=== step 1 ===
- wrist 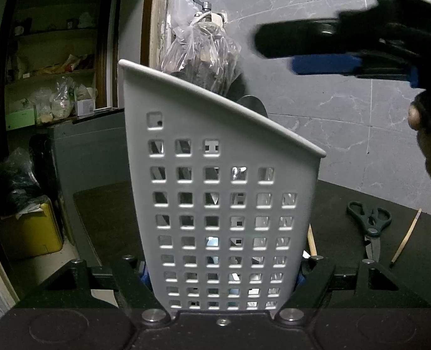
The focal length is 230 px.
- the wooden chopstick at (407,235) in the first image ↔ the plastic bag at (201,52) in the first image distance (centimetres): 54.9
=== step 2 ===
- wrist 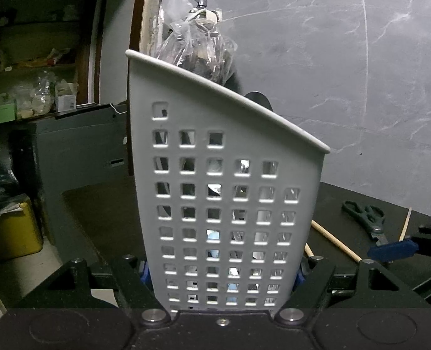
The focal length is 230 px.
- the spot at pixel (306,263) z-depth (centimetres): 10.8
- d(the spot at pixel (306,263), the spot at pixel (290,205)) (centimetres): 4.0
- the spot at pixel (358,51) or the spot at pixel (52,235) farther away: spot at pixel (52,235)
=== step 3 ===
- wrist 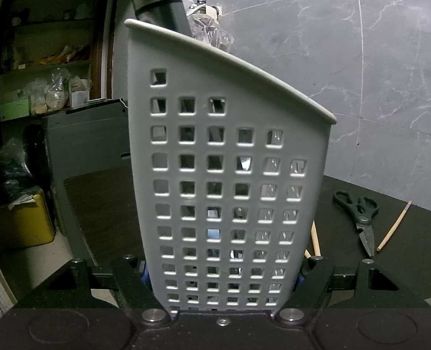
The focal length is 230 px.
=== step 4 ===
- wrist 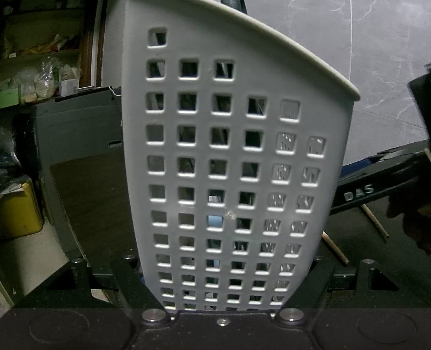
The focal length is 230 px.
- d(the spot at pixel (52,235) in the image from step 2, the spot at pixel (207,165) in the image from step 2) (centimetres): 114.5
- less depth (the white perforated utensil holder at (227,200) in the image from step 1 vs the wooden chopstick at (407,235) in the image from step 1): white perforated utensil holder
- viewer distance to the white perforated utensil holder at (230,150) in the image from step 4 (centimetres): 7.1
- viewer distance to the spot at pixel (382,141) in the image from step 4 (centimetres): 37.1
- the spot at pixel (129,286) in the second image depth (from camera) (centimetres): 7.6
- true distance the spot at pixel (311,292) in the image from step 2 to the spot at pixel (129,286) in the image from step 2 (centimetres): 6.5
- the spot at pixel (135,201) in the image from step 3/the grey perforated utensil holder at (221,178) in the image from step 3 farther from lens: spot at pixel (135,201) in the image from step 3
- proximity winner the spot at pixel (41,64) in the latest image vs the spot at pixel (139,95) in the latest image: spot at pixel (139,95) in the latest image
